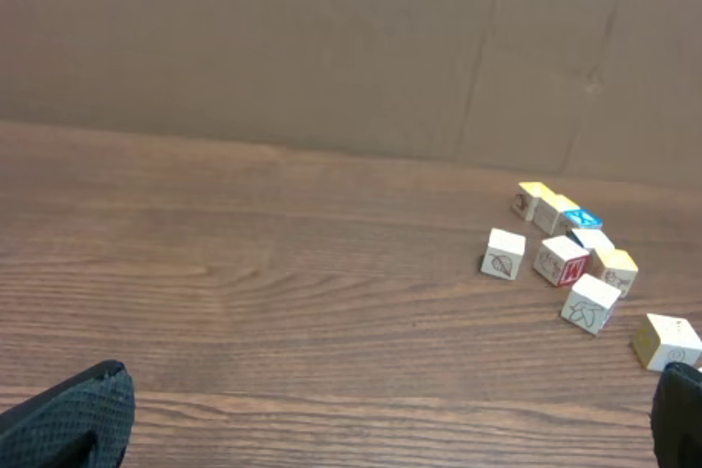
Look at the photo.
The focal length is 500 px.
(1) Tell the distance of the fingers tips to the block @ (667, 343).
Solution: 0.318 meters
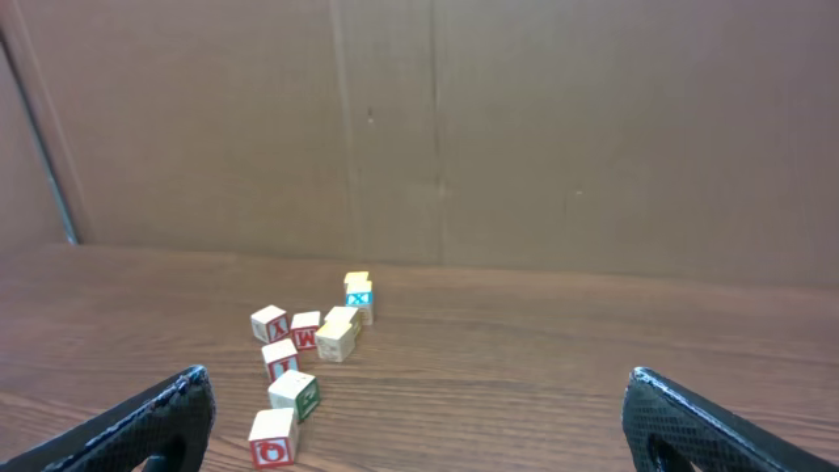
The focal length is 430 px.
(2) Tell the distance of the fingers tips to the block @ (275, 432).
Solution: 0.278 meters
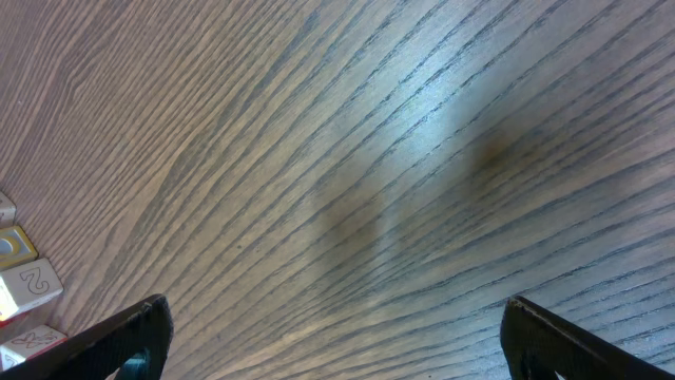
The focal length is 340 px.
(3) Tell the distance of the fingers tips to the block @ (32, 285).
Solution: 0.274 meters
